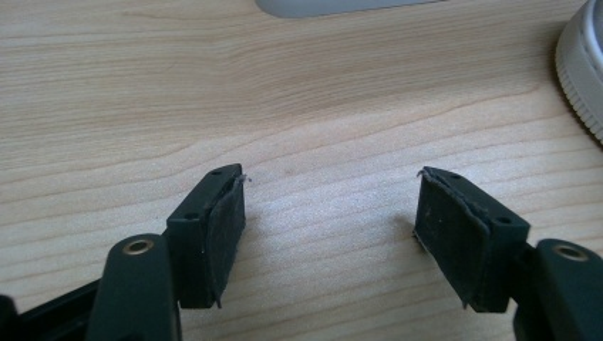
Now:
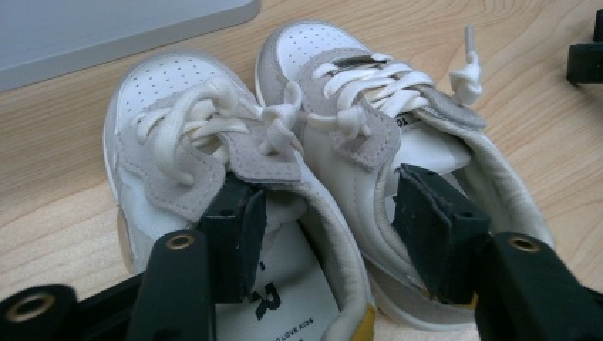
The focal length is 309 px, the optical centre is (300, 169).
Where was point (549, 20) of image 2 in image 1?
out of view
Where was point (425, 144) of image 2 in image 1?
out of view
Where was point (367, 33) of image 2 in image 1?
out of view
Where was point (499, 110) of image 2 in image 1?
out of view
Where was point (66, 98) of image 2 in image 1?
[463, 17]
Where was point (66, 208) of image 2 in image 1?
[502, 108]
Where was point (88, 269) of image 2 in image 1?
[550, 168]
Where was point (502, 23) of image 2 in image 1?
out of view
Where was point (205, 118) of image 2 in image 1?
out of view
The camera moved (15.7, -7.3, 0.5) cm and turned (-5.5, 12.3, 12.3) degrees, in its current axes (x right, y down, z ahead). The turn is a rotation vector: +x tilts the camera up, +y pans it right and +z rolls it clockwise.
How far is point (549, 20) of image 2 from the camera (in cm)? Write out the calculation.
Match in image 1: out of view, so can't triangulate
Depth by eye ≈ 23.2 cm
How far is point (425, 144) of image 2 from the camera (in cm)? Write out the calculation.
Match in image 1: out of view, so can't triangulate
Depth by eye ≈ 9.8 cm
